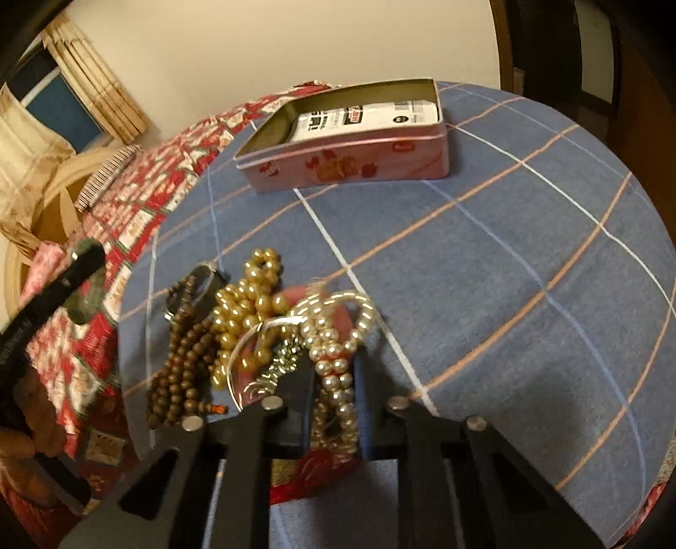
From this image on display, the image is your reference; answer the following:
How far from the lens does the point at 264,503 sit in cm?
4.4

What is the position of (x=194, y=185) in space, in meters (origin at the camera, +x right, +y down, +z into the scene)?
(-0.198, -0.150, 0.319)

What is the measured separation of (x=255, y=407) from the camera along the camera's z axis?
0.074m

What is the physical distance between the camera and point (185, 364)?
0.142m

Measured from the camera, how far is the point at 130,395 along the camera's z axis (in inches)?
6.44

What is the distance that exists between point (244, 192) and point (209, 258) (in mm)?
90

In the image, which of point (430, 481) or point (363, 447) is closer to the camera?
point (430, 481)

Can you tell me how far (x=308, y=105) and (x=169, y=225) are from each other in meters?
0.243

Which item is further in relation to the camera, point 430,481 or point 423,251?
point 423,251

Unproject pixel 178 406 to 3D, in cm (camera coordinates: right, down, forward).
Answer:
(-9.5, 7.4, 13.0)

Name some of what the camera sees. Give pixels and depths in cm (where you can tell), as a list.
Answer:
- silver bangle [234, 357]
- white pearl strand [334, 380]
- open pink tin [351, 165]: 19.5 cm

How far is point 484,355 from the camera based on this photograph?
10.9 centimetres

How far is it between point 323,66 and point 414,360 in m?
1.614

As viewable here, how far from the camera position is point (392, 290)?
14.7 cm

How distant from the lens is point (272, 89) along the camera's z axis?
4.323 feet

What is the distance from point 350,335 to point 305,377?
0.032 metres

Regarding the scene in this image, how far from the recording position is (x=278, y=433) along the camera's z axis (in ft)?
0.223
